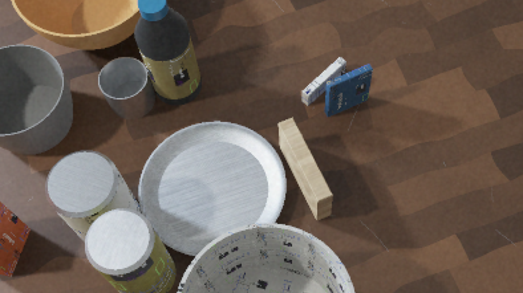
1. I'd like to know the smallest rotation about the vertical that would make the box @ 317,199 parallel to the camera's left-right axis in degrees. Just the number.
67
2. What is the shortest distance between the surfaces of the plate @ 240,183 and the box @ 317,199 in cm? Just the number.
0.9
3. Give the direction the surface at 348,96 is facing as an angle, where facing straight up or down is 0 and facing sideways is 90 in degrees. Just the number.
90
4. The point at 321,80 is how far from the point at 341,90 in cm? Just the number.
4.6
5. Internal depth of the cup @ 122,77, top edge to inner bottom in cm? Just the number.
4.8
